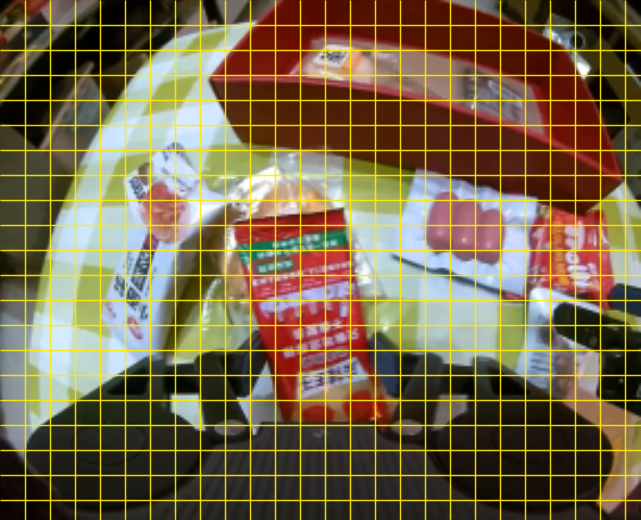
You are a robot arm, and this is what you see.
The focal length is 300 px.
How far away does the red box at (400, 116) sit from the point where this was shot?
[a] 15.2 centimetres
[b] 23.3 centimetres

a

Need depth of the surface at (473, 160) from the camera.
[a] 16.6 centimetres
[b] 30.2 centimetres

a

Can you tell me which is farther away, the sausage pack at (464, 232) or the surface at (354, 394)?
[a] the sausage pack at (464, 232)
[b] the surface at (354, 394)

a

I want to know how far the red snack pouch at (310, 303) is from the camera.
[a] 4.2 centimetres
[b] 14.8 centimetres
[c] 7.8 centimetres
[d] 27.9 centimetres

b

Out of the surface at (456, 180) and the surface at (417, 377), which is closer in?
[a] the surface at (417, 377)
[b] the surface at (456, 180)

a

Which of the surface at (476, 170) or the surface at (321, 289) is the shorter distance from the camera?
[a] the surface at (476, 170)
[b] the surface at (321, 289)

b

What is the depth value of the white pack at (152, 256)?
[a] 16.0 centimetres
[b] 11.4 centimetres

a

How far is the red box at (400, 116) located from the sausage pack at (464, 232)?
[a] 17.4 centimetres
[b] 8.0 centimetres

b

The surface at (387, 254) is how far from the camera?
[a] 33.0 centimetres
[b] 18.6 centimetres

b

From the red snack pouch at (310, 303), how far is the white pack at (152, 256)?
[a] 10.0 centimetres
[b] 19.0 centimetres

a

